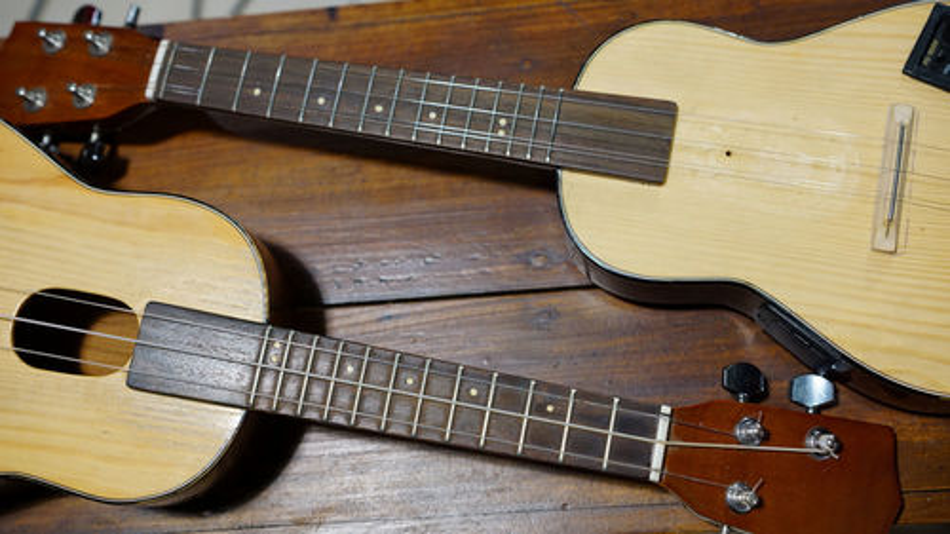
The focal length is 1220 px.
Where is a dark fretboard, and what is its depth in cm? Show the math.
Position in the image: (392, 392)
Edge pixels: (137, 343), (662, 445)
Size in the image = sqrt((662 - 137)^2 + (445 - 343)^2) = 535 px
True size: about 24.4 cm
Depth = focal length * true size / size in the image = 1220 * 24.4 / 535 = 55.6 cm
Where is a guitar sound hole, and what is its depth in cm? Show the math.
Position in the image: (75, 333)
Edge pixels: (14, 327), (133, 337)
Size in the image = sqrt((133 - 14)^2 + (337 - 327)^2) = 119 px
True size: about 6.0 cm
Depth = focal length * true size / size in the image = 1220 * 6.0 / 119 = 61.5 cm
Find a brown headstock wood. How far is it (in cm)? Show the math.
Position in the image: (785, 472)
Edge pixels: (667, 453), (899, 489)
Size in the image = sqrt((899 - 667)^2 + (489 - 453)^2) = 235 px
True size: about 10.1 cm
Depth = focal length * true size / size in the image = 1220 * 10.1 / 235 = 52.4 cm
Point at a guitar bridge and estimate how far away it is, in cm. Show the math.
Position in the image: (892, 179)
Edge pixels: (882, 251), (903, 105)
Size in the image = sqrt((903 - 882)^2 + (251 - 105)^2) = 148 px
True size: about 6.8 cm
Depth = focal length * true size / size in the image = 1220 * 6.8 / 148 = 56.1 cm
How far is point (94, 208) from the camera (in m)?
0.59
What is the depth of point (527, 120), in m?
0.59
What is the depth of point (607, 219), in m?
0.58
